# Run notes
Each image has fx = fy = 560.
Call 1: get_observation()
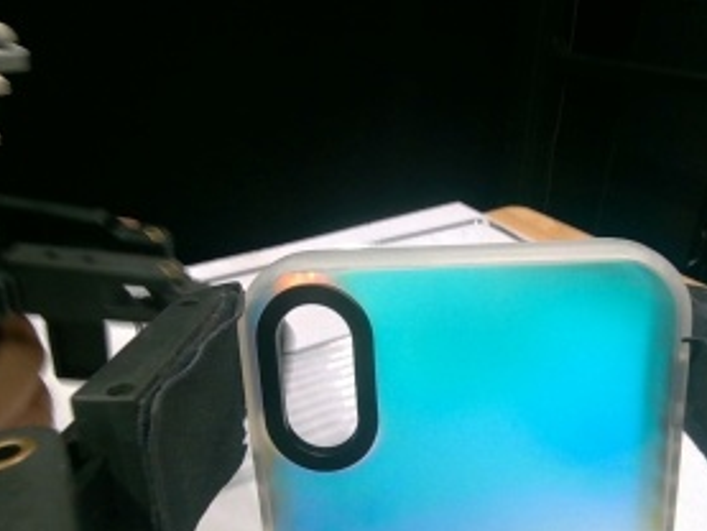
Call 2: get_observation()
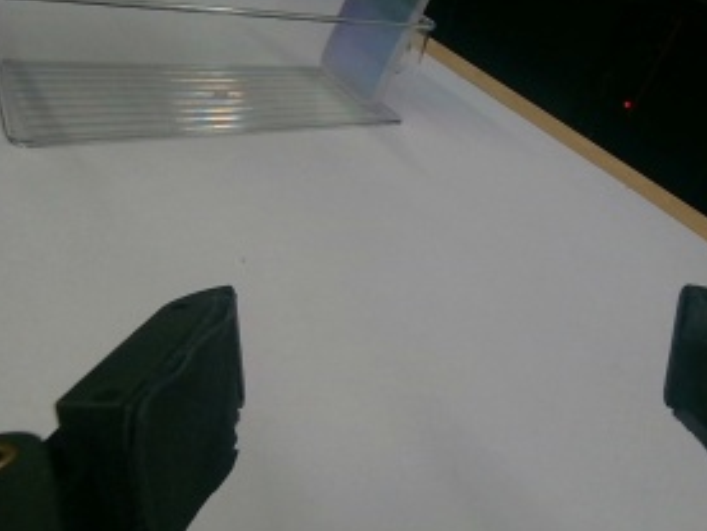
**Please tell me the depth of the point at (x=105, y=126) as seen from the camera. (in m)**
0.320m.

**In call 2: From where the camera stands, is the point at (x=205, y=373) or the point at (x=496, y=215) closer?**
The point at (x=205, y=373).

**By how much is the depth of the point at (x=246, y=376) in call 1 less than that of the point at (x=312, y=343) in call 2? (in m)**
0.143m.

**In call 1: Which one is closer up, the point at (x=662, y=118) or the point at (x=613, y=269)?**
The point at (x=613, y=269).

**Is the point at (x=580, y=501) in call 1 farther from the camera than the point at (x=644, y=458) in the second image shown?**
No.

